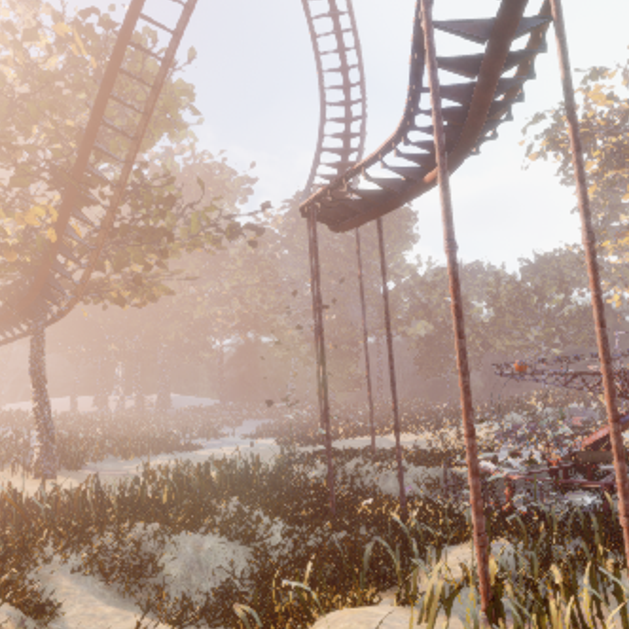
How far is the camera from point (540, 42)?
10077 millimetres

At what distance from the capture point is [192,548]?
1351 centimetres

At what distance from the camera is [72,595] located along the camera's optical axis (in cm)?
1178

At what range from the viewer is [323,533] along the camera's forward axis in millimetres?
16555

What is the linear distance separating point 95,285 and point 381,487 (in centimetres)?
1699

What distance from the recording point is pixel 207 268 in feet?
269

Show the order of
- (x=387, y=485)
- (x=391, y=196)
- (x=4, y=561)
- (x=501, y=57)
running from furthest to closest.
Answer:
(x=387, y=485) → (x=391, y=196) → (x=4, y=561) → (x=501, y=57)

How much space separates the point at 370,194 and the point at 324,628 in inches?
425

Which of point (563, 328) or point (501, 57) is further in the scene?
point (563, 328)

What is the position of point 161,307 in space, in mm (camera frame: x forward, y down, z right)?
(66897, -878, -15489)

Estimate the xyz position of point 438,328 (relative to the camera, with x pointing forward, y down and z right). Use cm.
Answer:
(6476, 146, 1382)

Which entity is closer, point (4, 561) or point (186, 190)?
point (4, 561)

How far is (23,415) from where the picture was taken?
4933 centimetres

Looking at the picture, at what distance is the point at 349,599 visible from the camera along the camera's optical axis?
10138 millimetres

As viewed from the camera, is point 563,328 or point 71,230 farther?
point 563,328

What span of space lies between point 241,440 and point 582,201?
37.7 m

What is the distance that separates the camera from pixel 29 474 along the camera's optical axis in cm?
2678

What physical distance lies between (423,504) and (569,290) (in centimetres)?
6008

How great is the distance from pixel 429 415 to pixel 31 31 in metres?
35.5

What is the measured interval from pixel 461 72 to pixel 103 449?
31200 mm

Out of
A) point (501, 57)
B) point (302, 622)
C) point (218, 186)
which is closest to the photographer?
point (501, 57)

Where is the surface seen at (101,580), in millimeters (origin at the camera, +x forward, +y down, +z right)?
(12323, 4967, -3874)

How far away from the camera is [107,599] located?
39.5 ft
